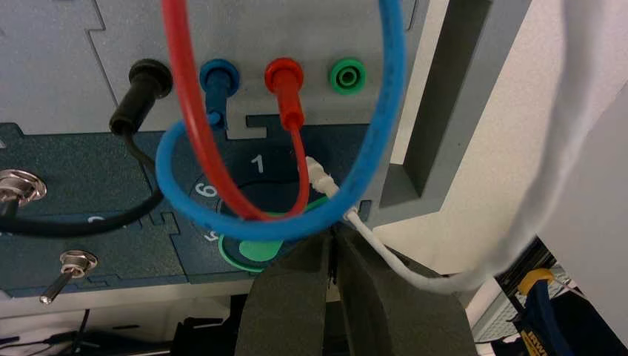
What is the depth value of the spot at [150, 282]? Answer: roughly 188 millimeters
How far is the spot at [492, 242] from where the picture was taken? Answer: roughly 362 millimeters
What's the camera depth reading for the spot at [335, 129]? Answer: roughly 132 millimeters
